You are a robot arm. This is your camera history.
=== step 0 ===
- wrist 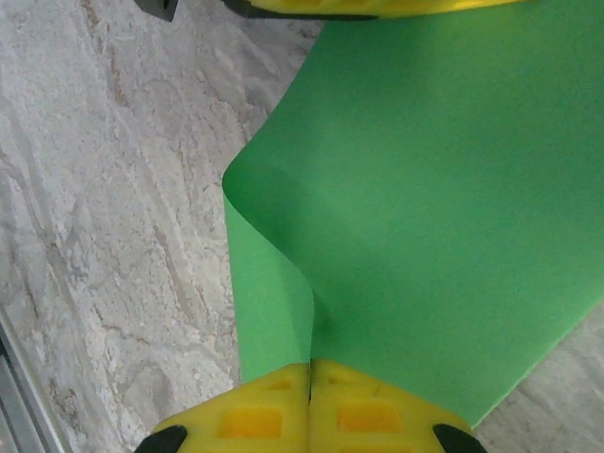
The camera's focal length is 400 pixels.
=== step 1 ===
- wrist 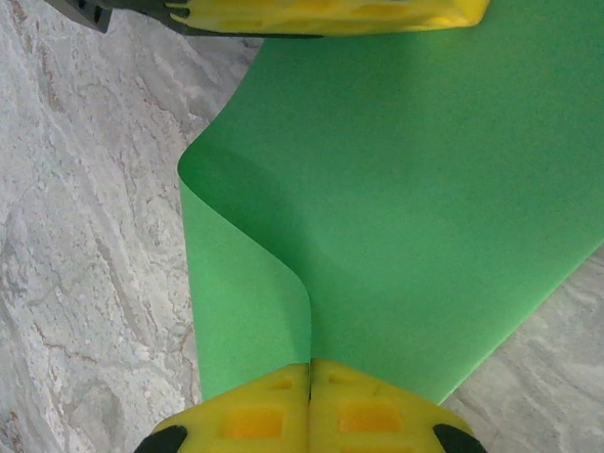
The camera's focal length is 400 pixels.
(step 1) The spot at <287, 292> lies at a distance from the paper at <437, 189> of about 5.0 centimeters.
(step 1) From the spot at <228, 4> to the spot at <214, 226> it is 7.2 centimeters.
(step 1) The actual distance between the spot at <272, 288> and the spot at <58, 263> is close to 11.2 centimeters.
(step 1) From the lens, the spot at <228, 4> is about 6.6 centimeters away.
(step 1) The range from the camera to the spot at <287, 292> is 11.3 centimeters.
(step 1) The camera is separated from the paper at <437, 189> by 9.1 centimeters.
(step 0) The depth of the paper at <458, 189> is 9.3 centimeters.
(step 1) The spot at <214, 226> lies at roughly 12.6 centimeters from the camera.
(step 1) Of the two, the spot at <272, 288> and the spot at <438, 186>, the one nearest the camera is the spot at <438, 186>.
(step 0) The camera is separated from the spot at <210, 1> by 15.0 centimeters.
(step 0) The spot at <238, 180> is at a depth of 13.5 centimeters.
